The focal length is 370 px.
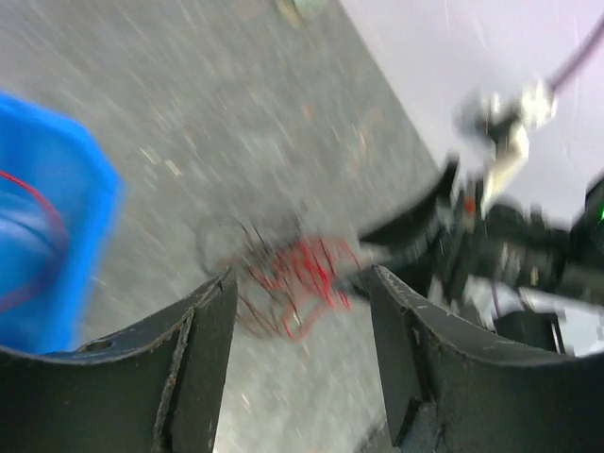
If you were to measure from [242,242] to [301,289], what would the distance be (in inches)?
3.40

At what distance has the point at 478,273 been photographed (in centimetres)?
26.9

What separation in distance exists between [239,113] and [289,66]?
14.4 centimetres

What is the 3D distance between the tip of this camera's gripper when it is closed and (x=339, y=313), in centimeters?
30.2

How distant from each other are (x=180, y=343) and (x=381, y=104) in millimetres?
650

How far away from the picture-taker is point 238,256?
381 millimetres

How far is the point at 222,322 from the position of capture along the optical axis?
0.121 m

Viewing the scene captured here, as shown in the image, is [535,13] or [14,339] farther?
[535,13]

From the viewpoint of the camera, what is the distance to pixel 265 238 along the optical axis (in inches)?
16.12

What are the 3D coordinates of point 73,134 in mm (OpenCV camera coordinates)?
(-139, -55, 217)

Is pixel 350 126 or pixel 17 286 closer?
pixel 17 286

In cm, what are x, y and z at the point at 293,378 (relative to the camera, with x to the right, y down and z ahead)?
(-1.5, 15.2, 37.1)

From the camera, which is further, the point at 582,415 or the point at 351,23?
the point at 351,23

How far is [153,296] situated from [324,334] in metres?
0.189

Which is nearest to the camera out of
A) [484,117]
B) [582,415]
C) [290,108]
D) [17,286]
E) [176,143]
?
[582,415]

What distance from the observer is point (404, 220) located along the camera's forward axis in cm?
34.5

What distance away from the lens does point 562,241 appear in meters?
0.255

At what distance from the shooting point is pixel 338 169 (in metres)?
0.526

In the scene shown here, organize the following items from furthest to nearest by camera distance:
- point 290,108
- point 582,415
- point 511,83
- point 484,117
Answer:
point 511,83, point 290,108, point 484,117, point 582,415

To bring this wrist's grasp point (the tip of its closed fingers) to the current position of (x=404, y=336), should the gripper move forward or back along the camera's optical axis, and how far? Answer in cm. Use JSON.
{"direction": "back", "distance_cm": 5.7}

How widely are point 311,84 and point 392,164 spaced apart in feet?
0.602

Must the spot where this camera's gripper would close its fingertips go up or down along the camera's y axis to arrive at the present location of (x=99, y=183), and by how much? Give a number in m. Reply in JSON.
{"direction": "up", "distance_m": 0.051}

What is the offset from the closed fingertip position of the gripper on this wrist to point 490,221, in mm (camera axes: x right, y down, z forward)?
(130, -24, 109)

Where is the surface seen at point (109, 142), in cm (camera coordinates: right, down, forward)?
(-18.3, -7.8, 33.9)

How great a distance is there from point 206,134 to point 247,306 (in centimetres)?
19.2

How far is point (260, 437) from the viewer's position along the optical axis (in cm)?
33.2

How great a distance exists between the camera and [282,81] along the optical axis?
1.697 ft
